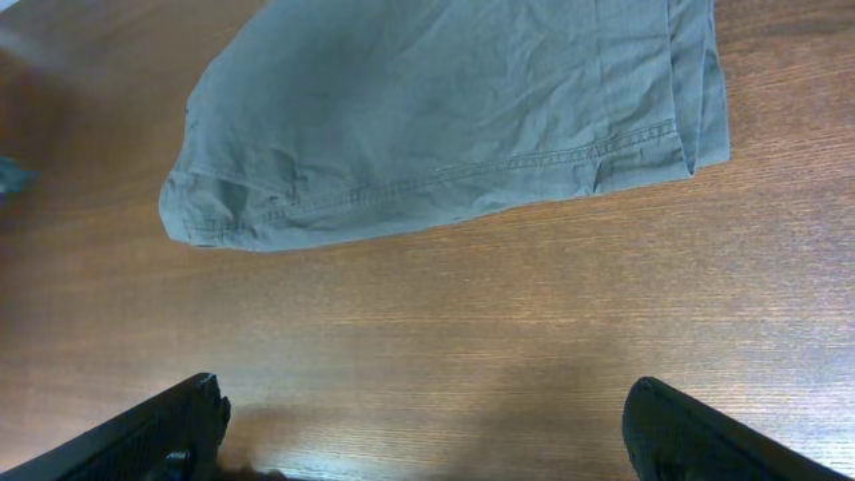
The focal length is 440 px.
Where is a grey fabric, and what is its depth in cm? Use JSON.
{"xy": [396, 115], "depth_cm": 40.8}
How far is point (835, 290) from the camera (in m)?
0.27
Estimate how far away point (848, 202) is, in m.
0.27
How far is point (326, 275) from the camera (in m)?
0.42
